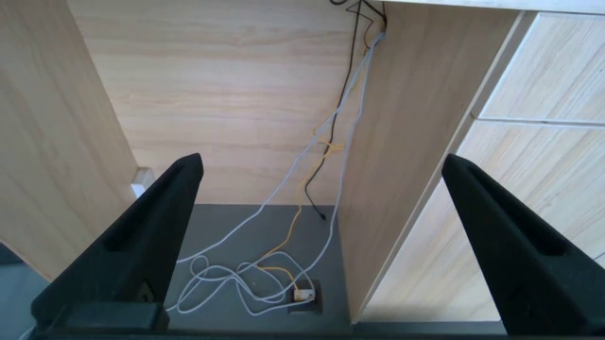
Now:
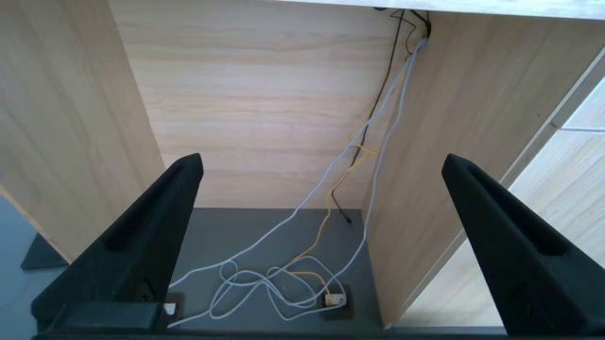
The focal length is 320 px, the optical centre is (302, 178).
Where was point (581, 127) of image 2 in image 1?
[498, 118]
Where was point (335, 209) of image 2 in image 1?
[307, 205]
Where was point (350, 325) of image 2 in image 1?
[317, 320]
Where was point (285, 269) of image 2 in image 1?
[256, 265]
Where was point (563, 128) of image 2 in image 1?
[480, 119]
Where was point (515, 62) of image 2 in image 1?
[445, 54]
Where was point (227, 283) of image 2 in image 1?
[196, 278]
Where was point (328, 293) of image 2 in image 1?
[296, 288]
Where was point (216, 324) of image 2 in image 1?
[186, 319]
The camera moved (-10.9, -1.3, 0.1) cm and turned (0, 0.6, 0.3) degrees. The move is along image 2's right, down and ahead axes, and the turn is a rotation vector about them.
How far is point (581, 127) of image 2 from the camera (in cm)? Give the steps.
In image 1: (498, 118)
Lens distortion: small
Without the rotation = (498, 118) rotated by (0, -0.6, -0.3) degrees = (493, 117)
Disparity in x = 493 − 581 = -88 px
Pixels from centre = 493 − 302 = 191 px
Depth = (focal length × move right − pixels from centre × move ahead) ÷ disparity = (320 × (-10.9) − 191 × 0.1) ÷ (-88) = (-3488 − 19.1) ÷ (-88) = -3507.1 ÷ (-88) = 39.9 cm
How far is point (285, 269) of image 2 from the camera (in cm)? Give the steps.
In image 1: (256, 265)
Lens distortion: small
Without the rotation = (256, 265) rotated by (0, -0.6, -0.3) degrees = (253, 265)
Disparity in x = 253 − 285 = -32 px
Pixels from centre = 253 − 302 = -49 px
Depth = (focal length × move right − pixels from centre × move ahead) ÷ disparity = (320 × (-10.9) − (-49) × 0.1) ÷ (-32) = (-3488 − (-4.9)) ÷ (-32) = -3483.1 ÷ (-32) = 108.8 cm
